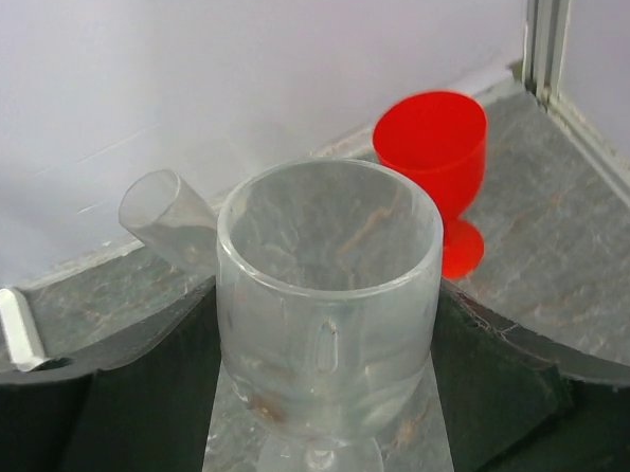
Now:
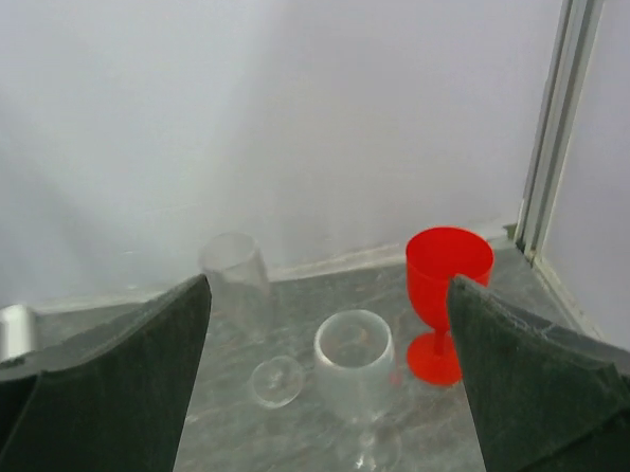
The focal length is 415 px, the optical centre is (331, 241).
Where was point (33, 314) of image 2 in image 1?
[22, 294]
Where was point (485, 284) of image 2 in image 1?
[482, 158]
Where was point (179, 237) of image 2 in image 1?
[130, 179]
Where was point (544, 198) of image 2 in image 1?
[554, 15]
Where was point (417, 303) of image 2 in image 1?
hidden
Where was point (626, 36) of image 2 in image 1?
out of view
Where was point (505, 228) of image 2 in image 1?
[509, 67]
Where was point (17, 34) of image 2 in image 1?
out of view
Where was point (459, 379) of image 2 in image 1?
[473, 267]
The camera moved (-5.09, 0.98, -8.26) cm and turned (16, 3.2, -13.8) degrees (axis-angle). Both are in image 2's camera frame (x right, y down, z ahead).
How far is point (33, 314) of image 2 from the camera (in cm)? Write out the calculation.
In image 1: (22, 294)
Lens distortion: small
Without the rotation = (22, 294) rotated by (-16, -3.2, 13.8) degrees = (-52, 334)
Disparity in x = -52 − 33 = -85 px
Pixels from centre = -52 − 331 = -383 px
Depth = (focal length × move right − pixels from centre × move ahead) ÷ disparity = (415 × (-5.09) − (-383) × (-8.26)) ÷ (-85) = (-2112.35 − 3163.58) ÷ (-85) = -5275.93 ÷ (-85) = 62.1 cm
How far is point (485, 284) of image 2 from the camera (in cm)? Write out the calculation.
In image 1: (482, 158)
Lens distortion: small
Without the rotation = (482, 158) rotated by (-16, -3.2, 13.8) degrees = (457, 309)
Disparity in x = 457 − 485 = -28 px
Pixels from centre = 457 − 331 = 126 px
Depth = (focal length × move right − pixels from centre × move ahead) ÷ disparity = (415 × (-5.09) − 126 × (-8.26)) ÷ (-28) = (-2112.35 − (-1040.76)) ÷ (-28) = -1071.59 ÷ (-28) = 38.3 cm
